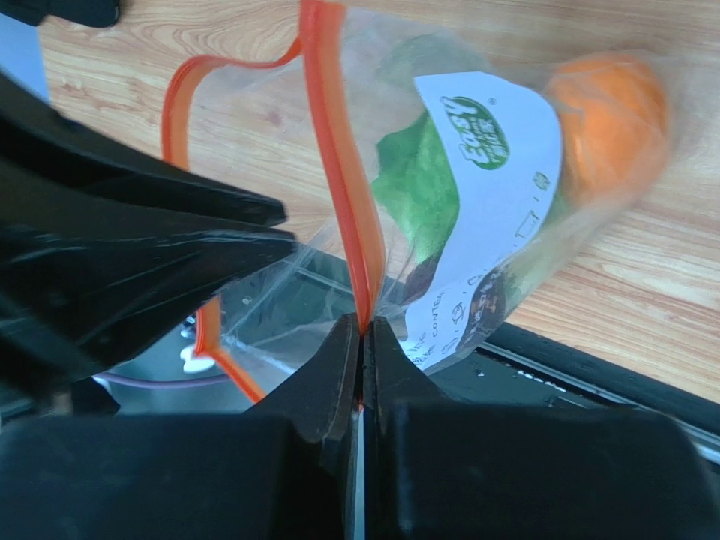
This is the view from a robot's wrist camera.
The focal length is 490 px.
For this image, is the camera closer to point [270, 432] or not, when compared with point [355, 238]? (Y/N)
Y

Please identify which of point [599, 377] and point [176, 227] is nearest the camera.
point [176, 227]

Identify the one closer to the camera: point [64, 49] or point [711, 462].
point [711, 462]

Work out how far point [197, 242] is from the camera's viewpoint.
approximately 14.9 cm

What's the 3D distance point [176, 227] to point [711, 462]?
approximately 42.3 cm

